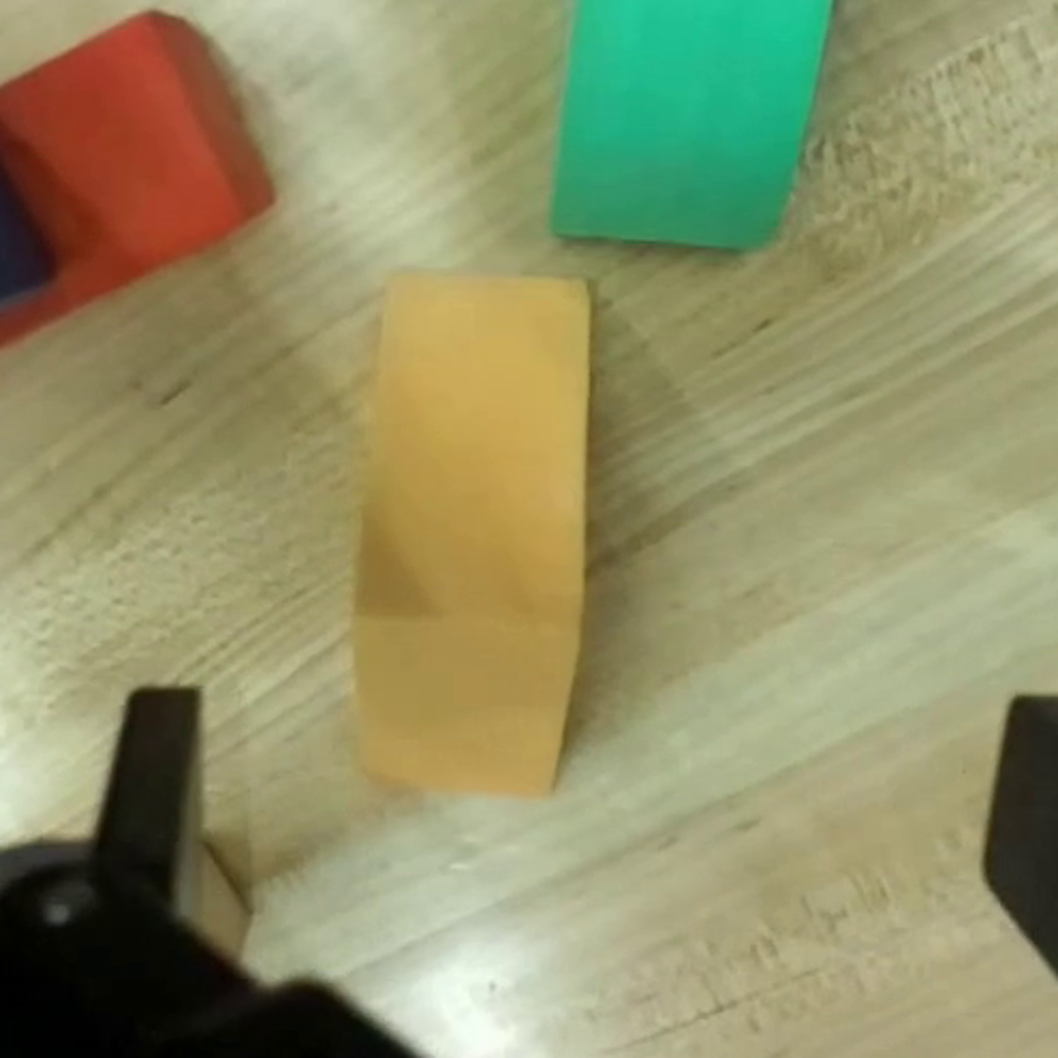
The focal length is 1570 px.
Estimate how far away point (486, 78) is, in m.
0.280
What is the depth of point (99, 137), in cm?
25.3
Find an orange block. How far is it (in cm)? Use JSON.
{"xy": [469, 531], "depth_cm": 26.0}
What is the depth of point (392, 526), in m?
0.262
